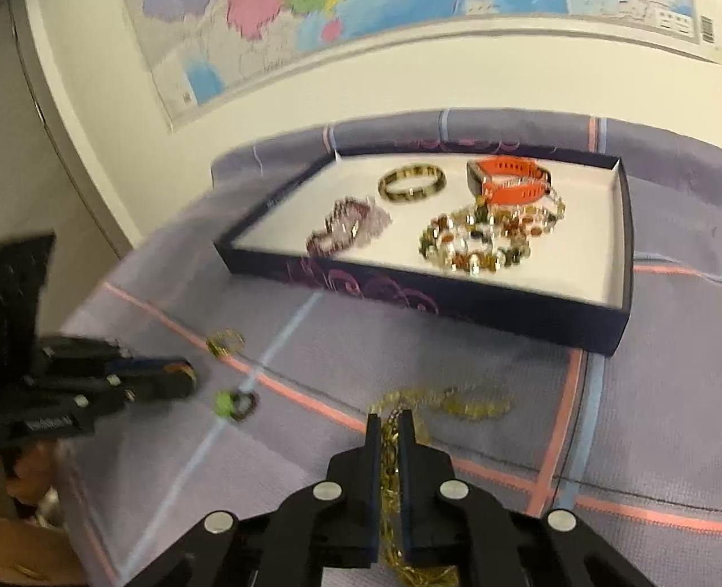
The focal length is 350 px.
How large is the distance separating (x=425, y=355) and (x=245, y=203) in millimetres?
336

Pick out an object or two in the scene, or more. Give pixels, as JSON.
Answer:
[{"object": "yellow bead necklace", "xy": [390, 485]}]

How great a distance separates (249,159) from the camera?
564 mm

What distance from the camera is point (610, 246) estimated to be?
0.602 feet

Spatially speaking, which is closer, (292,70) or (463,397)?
(463,397)

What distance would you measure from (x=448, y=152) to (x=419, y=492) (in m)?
0.30

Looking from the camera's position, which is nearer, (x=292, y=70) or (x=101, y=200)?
(x=292, y=70)

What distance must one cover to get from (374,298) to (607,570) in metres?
0.18

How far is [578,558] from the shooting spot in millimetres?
42

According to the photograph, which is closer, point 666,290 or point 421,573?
point 421,573

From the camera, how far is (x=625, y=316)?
0.11m

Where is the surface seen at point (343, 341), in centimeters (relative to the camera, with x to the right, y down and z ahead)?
(-1.0, 2.7, 19.3)

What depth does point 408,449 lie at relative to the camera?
3.60 inches

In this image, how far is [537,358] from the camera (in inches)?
5.75

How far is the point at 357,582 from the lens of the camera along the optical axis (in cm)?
9.6

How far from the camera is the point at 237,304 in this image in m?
0.26

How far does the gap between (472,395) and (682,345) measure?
118 mm

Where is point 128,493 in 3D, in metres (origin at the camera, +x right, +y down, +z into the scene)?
(-0.148, 0.115, 0.152)
